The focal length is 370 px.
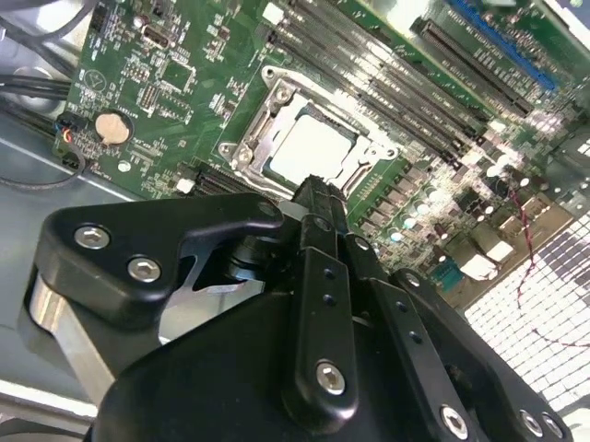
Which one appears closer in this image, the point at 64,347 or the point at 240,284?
the point at 64,347

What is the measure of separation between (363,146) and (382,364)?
17.5 cm

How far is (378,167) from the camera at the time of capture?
0.820ft

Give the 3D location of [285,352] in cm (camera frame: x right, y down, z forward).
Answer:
(-0.2, 2.6, 7.0)

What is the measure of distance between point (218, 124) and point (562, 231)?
234 millimetres

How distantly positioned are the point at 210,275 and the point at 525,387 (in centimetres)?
8.4

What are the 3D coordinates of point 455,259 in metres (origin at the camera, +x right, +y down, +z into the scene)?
(0.122, 0.030, 0.272)

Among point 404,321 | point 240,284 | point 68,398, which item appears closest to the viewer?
point 404,321

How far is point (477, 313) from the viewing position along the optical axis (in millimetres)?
268

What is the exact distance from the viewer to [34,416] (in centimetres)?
13.6

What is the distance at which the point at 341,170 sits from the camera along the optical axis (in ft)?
0.798

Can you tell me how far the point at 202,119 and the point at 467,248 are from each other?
207 mm

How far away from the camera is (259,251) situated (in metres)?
0.107

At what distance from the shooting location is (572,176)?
23.8cm

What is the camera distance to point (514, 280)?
9.96 inches

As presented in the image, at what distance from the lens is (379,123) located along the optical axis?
23.2 centimetres

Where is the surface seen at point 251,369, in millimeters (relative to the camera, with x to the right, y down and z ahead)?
(-7, 27, 65)

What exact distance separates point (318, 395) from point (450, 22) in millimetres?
217

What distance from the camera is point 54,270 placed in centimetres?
6.6

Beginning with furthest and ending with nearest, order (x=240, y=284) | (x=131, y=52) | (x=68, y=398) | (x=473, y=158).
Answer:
(x=473, y=158)
(x=131, y=52)
(x=68, y=398)
(x=240, y=284)

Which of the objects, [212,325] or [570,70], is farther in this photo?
[570,70]

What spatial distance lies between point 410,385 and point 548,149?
247 millimetres

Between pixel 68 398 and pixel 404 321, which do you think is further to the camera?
pixel 68 398
